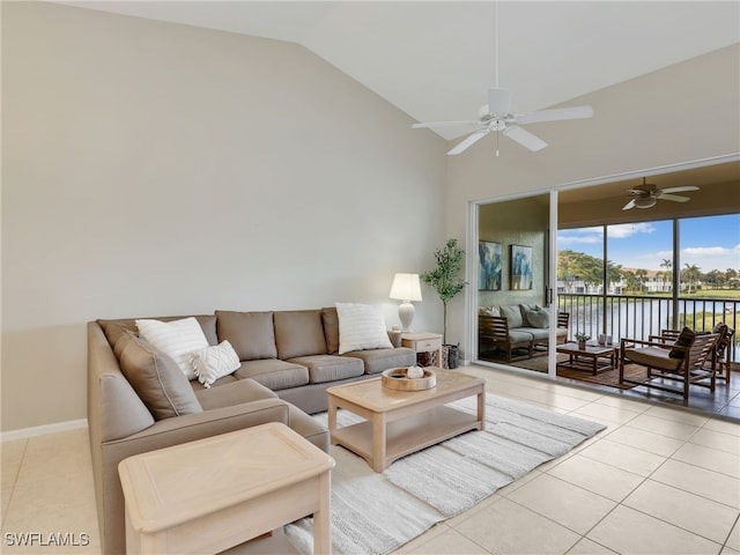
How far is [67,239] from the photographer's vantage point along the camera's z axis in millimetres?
3301

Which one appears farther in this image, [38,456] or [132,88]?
[132,88]

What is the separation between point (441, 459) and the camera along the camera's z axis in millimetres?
2721

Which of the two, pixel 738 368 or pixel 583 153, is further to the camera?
pixel 738 368

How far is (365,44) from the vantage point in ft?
14.1

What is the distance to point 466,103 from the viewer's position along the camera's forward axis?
190 inches

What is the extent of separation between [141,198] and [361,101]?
284 cm

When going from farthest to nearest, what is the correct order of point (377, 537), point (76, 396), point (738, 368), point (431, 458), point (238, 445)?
point (738, 368), point (76, 396), point (431, 458), point (377, 537), point (238, 445)

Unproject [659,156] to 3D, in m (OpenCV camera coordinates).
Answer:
(2.79, -1.16, 3.85)

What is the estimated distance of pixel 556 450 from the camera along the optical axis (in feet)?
9.38

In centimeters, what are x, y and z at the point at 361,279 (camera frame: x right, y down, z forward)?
(-11, 2, 507)

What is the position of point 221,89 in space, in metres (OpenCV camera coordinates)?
(-1.48, -1.87, 3.99)

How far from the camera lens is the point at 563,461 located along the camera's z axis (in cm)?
273

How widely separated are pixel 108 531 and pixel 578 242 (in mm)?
7298

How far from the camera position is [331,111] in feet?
15.6

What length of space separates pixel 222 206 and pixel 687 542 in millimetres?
4172

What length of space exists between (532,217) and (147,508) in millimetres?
5075

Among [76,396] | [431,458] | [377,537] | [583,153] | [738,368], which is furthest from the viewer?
[738,368]

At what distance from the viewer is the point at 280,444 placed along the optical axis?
1.62 meters

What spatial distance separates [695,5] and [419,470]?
4083 mm

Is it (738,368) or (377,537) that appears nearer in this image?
(377,537)

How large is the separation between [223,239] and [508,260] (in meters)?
3.76

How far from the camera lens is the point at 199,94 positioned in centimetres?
387
